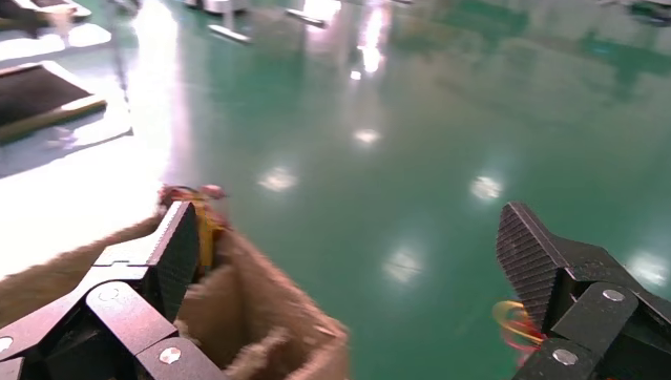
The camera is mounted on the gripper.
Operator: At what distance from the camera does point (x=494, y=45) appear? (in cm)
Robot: 399.5
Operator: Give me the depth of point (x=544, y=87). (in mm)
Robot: 3288
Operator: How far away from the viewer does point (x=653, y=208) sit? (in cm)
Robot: 218.9
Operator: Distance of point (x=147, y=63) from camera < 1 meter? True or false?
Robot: False
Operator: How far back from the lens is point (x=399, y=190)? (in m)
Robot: 2.158
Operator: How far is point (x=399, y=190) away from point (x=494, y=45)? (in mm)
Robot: 2466
